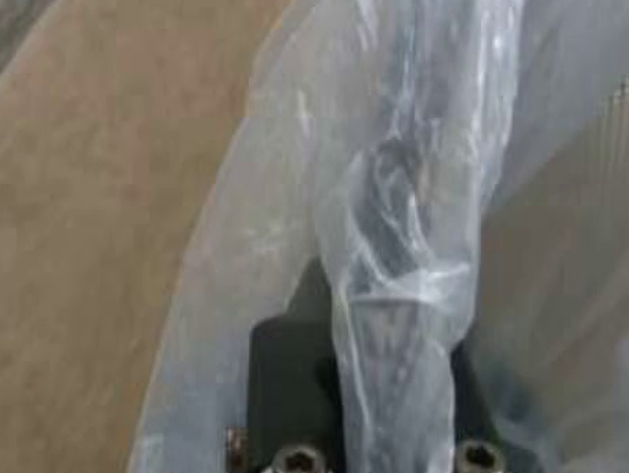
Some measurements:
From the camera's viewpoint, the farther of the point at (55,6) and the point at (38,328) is the point at (55,6).
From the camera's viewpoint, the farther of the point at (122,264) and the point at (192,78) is the point at (192,78).
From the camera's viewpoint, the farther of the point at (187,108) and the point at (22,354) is the point at (187,108).
